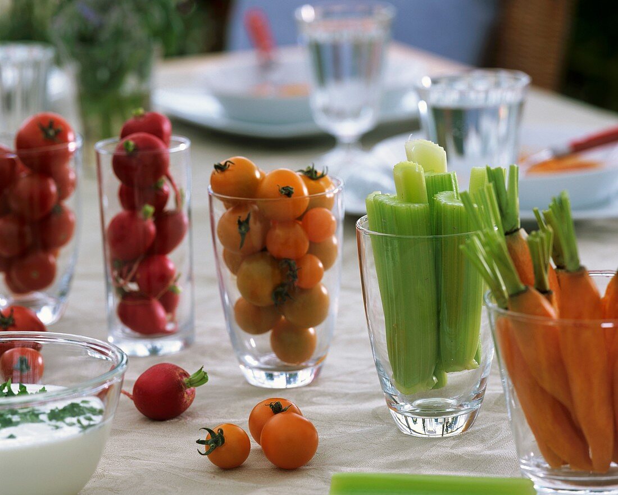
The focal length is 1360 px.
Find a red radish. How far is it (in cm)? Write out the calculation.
Position in the image: (166, 390)
Edges: (133, 402), (208, 376)
Size in pixels = √((208 - 133)² + (402 - 376)²) = 79 px
True size ≈ 3.9 cm
Depth = focal length × true size / size in pixels = 1360 × 3.9 / 79 = 67.1 cm
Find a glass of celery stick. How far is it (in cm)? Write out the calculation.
Position in the image: (425, 299)
Edges: (408, 143), (437, 435)
Size in pixels = √((437 - 408)² + (435 - 143)²) = 293 px
True size ≈ 13.6 cm
Depth = focal length × true size / size in pixels = 1360 × 13.6 / 293 = 63.1 cm
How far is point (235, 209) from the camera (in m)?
0.69
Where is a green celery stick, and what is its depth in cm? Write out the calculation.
Position in the image: (456, 287)
Edges: (450, 191), (462, 370)
Size in pixels = √((462 - 450)² + (370 - 191)²) = 179 px
True size ≈ 8.3 cm
Depth = focal length × true size / size in pixels = 1360 × 8.3 / 179 = 63.1 cm
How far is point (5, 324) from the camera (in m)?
0.72
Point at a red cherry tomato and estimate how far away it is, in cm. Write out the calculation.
Position in the image: (45, 142)
Edges: (30, 168), (61, 117)
Size in pixels = √((61 - 30)² + (168 - 117)²) = 60 px
True size ≈ 3.5 cm
Depth = focal length × true size / size in pixels = 1360 × 3.5 / 60 = 79.3 cm
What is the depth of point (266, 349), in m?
0.71
